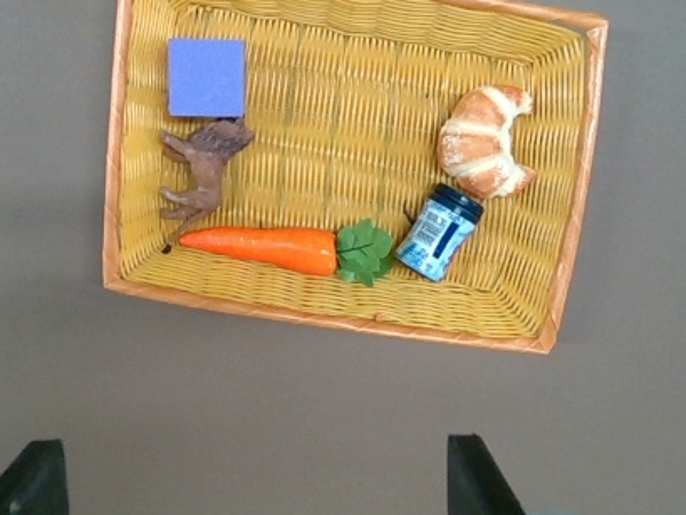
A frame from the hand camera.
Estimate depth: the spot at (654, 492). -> It's 68.4 cm away.
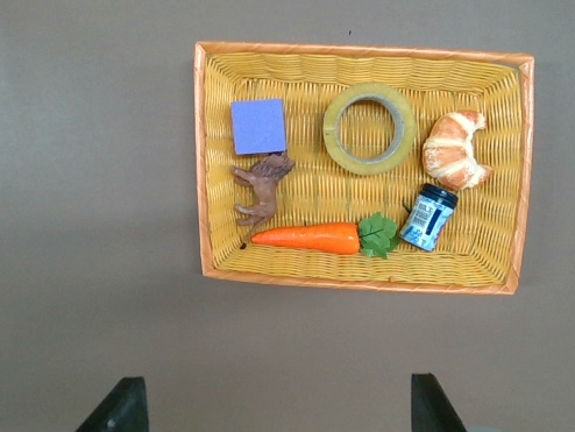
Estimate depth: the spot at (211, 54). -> It's 52.8 cm away.
